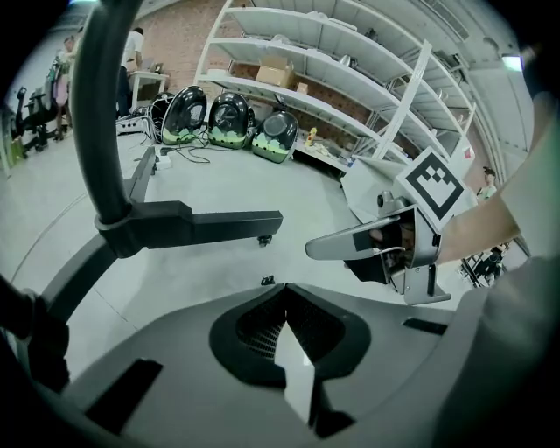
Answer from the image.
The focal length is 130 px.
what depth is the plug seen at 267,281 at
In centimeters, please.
The distance from the camera to the plug seen at 267,281 is 26.9cm.
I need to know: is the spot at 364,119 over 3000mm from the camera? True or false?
False.
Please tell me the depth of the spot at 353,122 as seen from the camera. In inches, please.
The camera is separated from the spot at 353,122 by 37.4in.
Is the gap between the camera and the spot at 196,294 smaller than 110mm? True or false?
False.
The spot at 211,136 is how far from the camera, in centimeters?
The spot at 211,136 appears at a camera distance of 83.5cm.
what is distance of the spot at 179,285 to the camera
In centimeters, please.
From the viewpoint of this photo, the spot at 179,285 is 20.0cm away.
